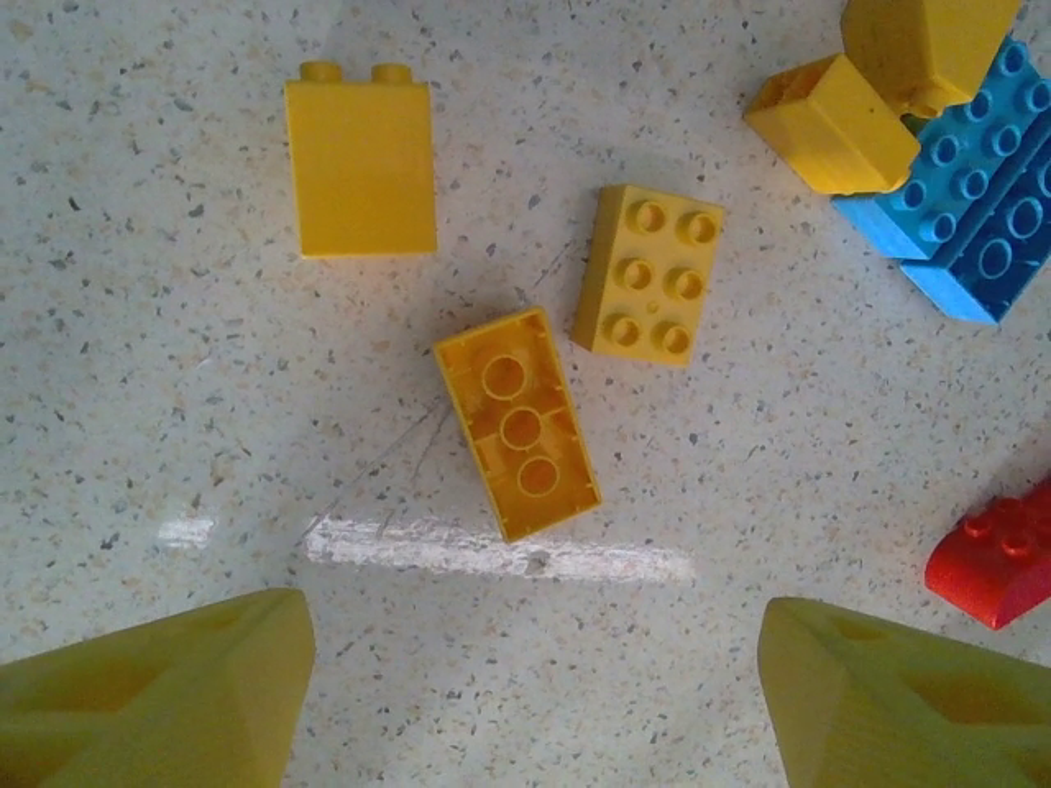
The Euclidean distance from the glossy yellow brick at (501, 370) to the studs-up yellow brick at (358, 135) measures 70 mm.
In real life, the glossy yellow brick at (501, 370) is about 63 mm long.
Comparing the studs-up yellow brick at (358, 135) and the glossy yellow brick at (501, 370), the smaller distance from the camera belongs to the studs-up yellow brick.
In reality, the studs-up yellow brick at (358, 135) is 31 mm wide.
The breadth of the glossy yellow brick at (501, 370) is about 32 mm.
